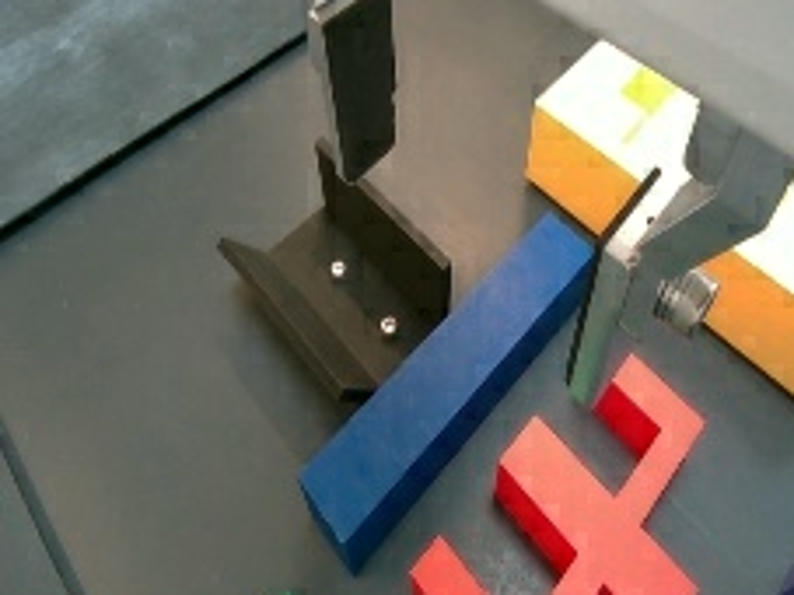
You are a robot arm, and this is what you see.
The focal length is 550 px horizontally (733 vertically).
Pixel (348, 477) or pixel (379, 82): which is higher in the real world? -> Pixel (379, 82)
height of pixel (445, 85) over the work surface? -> 0.0 in
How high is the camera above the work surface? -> 11.2 in
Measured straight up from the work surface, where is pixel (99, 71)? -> 0.8 in
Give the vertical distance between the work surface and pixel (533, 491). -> 1.2 in
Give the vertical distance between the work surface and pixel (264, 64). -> 0.0 in
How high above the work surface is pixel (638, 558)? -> 1.2 in
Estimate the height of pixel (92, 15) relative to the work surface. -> 0.8 in
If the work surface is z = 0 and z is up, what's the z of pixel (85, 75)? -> 0.8 in
